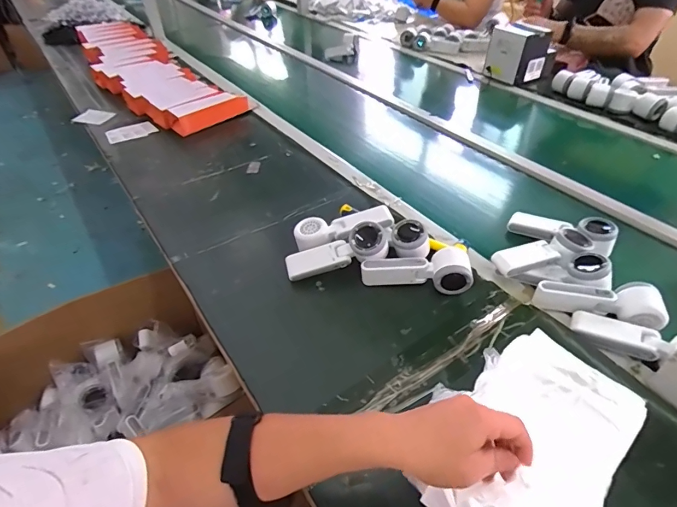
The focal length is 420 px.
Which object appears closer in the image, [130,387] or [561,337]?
[561,337]

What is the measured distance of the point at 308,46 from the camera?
2278 millimetres

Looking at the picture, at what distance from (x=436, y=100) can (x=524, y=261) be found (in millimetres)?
1710

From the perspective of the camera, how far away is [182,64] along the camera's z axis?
1.423 m

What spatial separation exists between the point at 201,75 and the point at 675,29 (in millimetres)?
2052

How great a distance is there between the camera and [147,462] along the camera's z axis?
0.353 metres

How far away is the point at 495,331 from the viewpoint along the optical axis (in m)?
0.590

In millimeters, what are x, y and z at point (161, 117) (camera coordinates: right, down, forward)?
(-469, -360, 1106)

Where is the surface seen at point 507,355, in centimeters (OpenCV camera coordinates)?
(20.4, 12.3, 50.3)

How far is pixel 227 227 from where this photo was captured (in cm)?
79.5

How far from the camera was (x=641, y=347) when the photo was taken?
0.545 metres

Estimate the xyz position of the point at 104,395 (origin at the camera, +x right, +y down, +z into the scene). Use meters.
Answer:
(-0.473, 0.286, 0.841)

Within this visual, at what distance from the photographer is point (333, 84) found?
162.4 cm

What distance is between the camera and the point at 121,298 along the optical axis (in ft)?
2.848

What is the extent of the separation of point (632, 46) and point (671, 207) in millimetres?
825

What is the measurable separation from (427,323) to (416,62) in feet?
4.369

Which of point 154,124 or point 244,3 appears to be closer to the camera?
point 154,124

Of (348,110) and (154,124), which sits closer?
(154,124)

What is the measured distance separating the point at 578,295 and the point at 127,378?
877 millimetres

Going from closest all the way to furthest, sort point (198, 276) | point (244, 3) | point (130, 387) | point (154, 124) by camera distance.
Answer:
point (198, 276)
point (130, 387)
point (154, 124)
point (244, 3)

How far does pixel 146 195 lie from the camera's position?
0.876 metres

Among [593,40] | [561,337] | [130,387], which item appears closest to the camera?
[561,337]

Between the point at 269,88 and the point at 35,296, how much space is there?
1.286m
